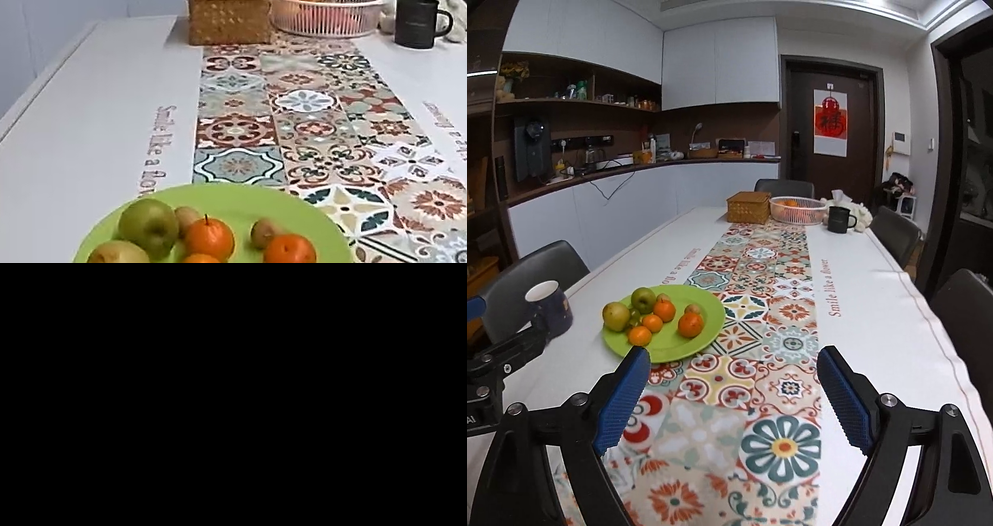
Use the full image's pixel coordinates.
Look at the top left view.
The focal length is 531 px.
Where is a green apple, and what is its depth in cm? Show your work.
Location: (150, 224)
Edges: (124, 209), (175, 242)
Span in the image = √((175 - 124)² + (242 - 209)²) = 61 px
Actual span ≈ 4.9 cm
Depth = focal length × actual span / span in the image = 531 × 4.9 / 61 = 42.7 cm
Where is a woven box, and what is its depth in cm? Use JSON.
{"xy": [229, 11], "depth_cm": 98.1}
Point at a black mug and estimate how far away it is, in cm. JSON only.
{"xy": [419, 21], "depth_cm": 95.1}
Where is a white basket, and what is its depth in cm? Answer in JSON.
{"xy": [327, 7], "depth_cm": 98.6}
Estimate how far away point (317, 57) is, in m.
0.929
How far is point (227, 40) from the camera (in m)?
1.012
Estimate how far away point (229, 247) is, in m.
0.427
